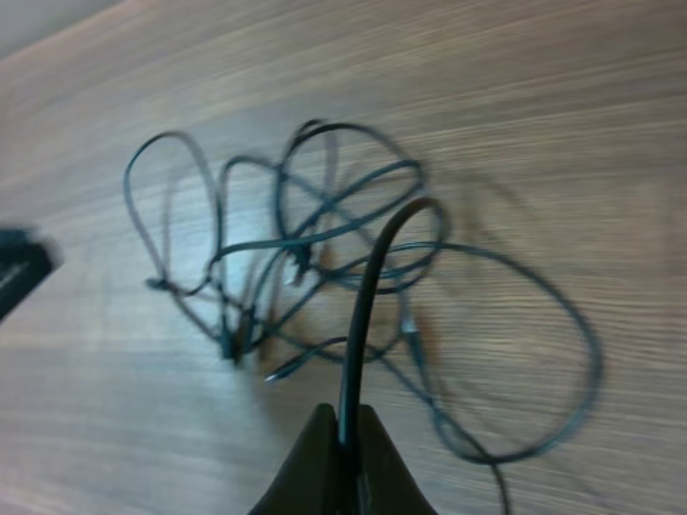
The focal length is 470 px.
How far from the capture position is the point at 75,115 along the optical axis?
1.698 feet

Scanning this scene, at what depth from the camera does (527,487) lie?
25.0 cm

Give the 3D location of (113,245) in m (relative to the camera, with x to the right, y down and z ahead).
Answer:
(-0.220, -0.012, 0.445)

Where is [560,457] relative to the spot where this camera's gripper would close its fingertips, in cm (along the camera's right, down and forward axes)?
(11.5, 7.2, 15.1)

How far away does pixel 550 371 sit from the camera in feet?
0.84

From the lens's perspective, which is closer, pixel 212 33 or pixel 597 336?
pixel 597 336

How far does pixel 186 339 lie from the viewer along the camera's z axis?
380 mm

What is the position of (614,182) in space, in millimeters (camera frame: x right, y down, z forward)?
(153, -42, 259)

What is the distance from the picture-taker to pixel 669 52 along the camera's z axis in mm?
258

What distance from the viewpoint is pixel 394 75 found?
33.7cm

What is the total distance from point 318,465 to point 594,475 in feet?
0.76

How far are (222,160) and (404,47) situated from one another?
0.576 feet

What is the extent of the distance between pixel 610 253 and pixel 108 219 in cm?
43.0

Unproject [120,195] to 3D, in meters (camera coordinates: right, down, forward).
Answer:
(-0.218, -0.061, 0.455)

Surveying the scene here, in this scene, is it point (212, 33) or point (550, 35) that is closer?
point (550, 35)

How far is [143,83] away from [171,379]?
0.30m

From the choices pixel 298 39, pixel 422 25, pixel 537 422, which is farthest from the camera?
pixel 298 39

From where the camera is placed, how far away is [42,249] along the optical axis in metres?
0.23

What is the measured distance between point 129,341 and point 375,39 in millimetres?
327

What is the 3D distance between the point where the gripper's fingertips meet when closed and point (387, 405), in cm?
20.9

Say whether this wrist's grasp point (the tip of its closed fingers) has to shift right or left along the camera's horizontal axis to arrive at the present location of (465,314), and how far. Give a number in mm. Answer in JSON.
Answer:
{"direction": "right", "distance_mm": 74}

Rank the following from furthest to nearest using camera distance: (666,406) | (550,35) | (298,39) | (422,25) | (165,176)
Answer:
(165,176), (298,39), (422,25), (550,35), (666,406)

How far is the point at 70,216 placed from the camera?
48.5cm

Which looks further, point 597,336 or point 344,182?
point 344,182

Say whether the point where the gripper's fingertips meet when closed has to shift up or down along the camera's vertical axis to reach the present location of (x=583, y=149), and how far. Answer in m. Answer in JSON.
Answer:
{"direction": "up", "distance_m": 0.098}

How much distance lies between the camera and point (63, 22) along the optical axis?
567 mm

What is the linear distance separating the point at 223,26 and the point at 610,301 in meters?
0.40
